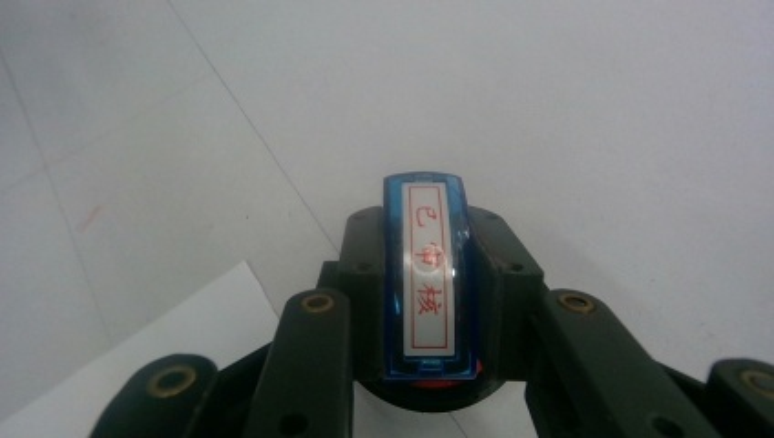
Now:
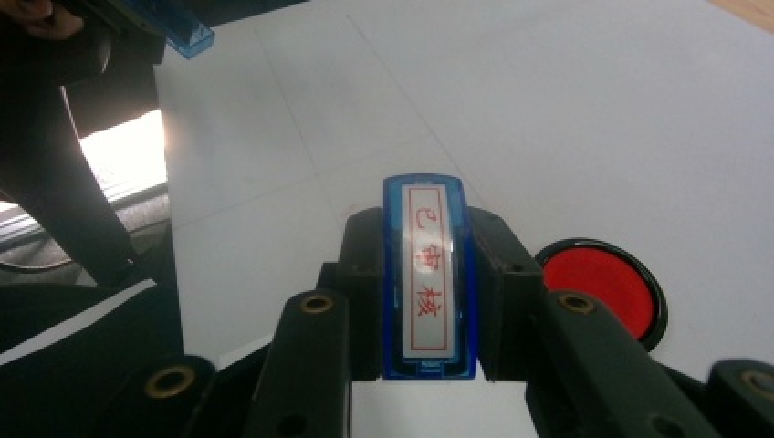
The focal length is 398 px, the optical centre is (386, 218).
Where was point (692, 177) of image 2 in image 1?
[577, 83]
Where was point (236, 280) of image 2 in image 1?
out of view
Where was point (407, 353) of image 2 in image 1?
moved
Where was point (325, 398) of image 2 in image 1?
on the gripper
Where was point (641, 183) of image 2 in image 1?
[508, 103]
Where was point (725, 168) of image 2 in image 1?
[620, 62]
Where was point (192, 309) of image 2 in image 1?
out of view
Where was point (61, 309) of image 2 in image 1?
out of view
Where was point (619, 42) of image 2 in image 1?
out of view
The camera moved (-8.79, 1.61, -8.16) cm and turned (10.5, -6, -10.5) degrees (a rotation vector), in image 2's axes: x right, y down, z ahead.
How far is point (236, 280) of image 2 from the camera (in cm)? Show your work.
Match in image 1: out of view, so can't triangulate
Depth by eye: about 24.6 cm
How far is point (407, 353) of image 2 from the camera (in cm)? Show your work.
Match in image 1: it moved, so can't triangulate
Depth by eye: about 7.8 cm
